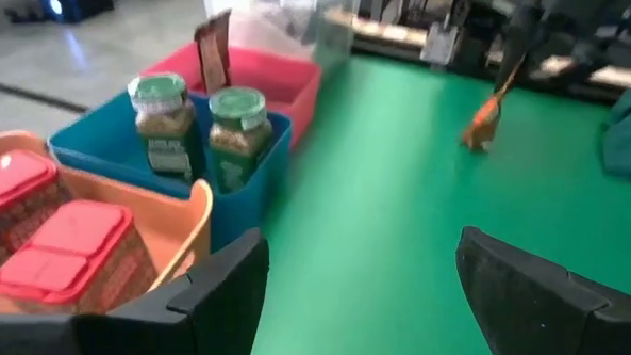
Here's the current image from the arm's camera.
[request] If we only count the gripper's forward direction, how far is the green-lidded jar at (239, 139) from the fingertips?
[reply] 18.1 cm
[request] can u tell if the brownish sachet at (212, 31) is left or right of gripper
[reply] left
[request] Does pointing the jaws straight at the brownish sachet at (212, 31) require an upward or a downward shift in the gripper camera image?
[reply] up
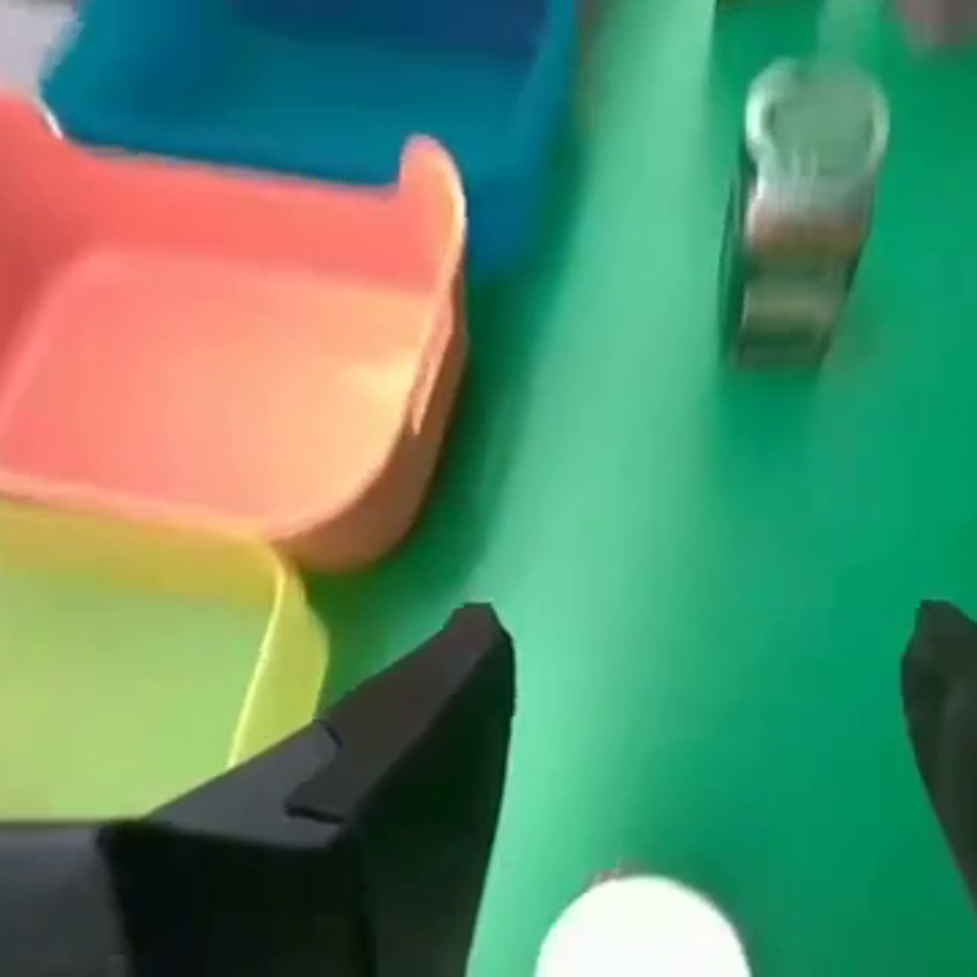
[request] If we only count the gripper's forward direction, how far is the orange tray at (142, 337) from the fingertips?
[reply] 26.2 cm
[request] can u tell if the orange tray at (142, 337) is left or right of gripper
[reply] left
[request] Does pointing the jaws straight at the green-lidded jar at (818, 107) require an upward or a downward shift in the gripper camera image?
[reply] up
